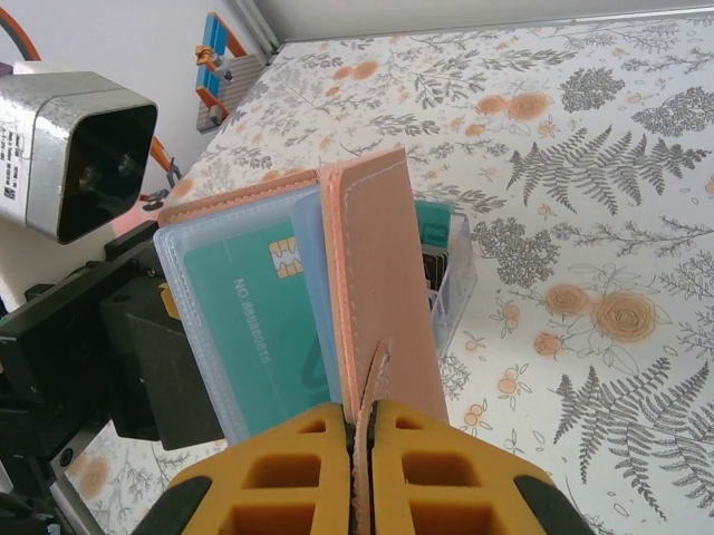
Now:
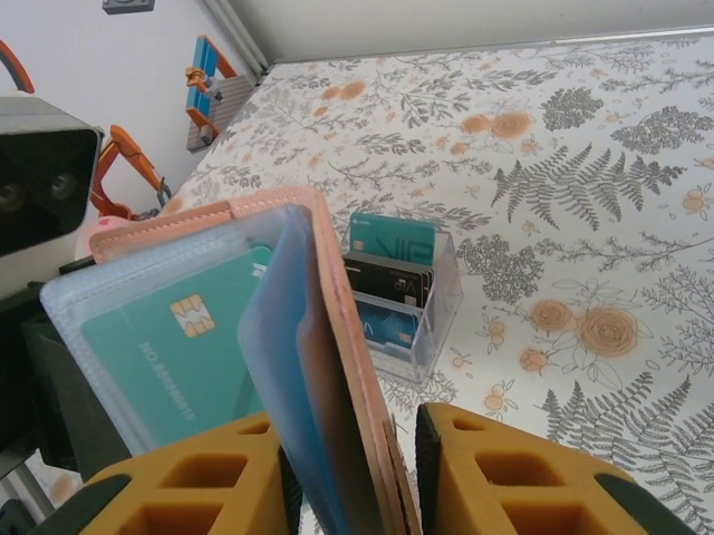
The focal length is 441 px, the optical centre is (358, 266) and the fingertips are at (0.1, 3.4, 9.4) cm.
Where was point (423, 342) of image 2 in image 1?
[437, 325]
